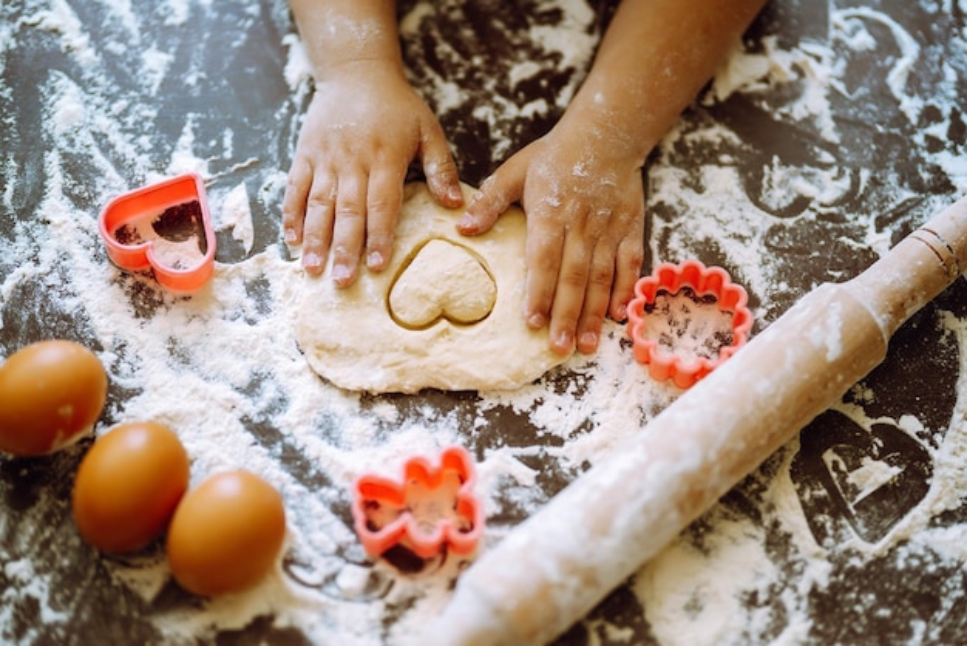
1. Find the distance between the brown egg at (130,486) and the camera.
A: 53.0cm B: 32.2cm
A
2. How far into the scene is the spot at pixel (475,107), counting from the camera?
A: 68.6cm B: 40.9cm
A
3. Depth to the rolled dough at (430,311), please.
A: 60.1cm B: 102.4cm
A
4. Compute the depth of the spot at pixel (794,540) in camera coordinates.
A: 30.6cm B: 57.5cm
B
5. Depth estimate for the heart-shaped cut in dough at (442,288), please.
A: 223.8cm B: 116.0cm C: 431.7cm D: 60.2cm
D
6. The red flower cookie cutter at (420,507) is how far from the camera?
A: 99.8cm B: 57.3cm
B
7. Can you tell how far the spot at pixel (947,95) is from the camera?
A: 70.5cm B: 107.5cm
A
